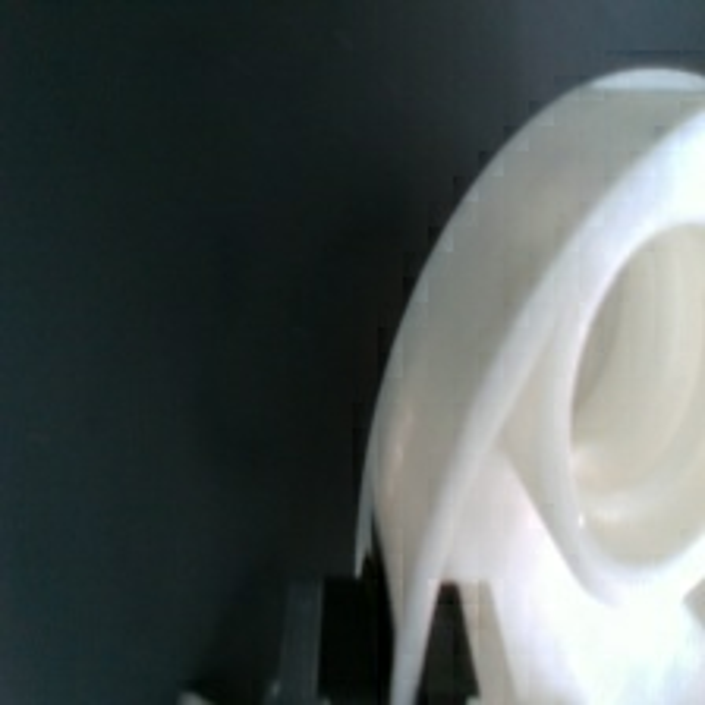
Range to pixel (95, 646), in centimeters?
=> roughly 15.2 centimeters
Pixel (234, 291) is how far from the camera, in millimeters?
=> roughly 140 millimeters
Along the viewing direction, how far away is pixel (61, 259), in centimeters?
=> roughly 13.5 centimeters
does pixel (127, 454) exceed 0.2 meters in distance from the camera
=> nope
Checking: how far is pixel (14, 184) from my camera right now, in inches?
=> roughly 5.2 inches
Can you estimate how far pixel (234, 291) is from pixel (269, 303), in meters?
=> roughly 0.010 meters
